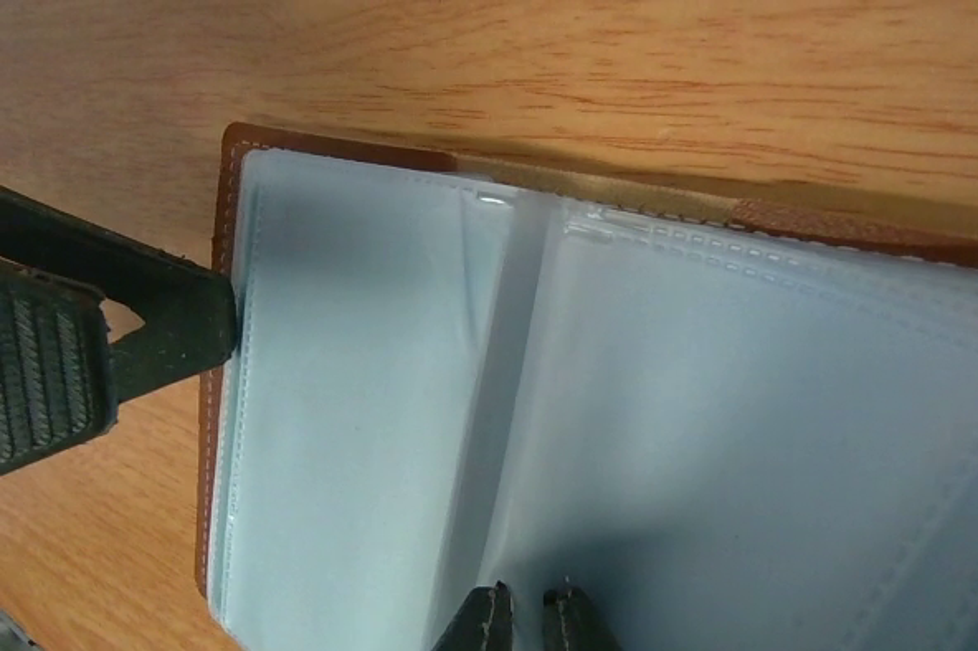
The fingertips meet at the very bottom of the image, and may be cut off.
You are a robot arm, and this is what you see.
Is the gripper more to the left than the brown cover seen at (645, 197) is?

Yes

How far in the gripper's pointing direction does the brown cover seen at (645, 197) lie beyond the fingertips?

14 mm

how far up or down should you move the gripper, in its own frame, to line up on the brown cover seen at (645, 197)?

Up: 58 mm

